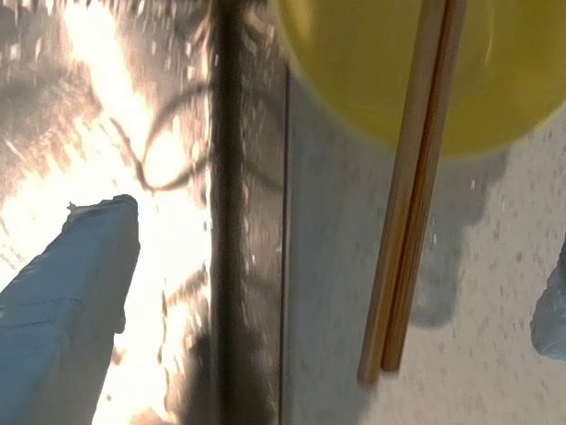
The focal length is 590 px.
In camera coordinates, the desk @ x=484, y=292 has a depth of 27 centimetres.
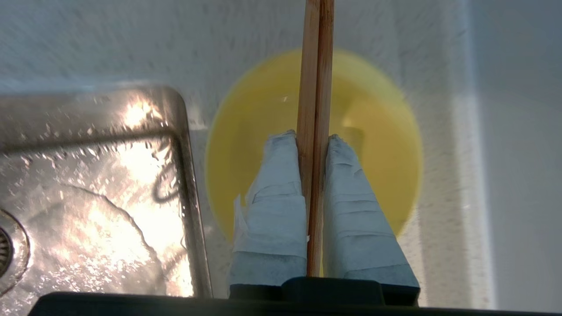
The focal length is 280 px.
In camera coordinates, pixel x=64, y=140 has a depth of 33 centimetres.
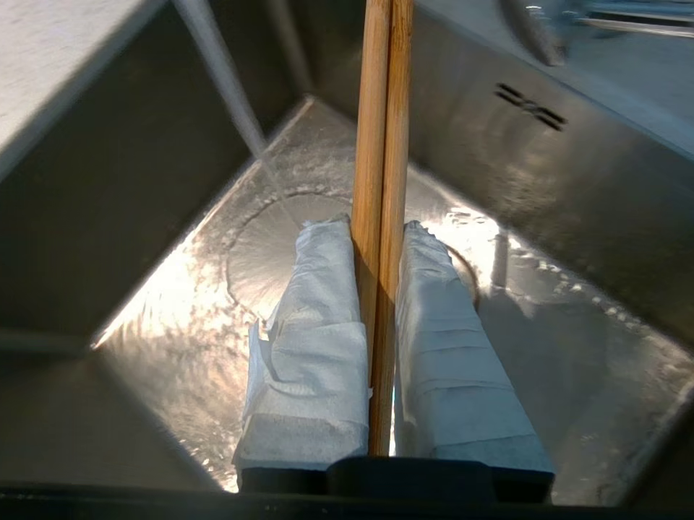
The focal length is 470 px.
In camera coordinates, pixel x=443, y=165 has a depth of 45 centimetres.
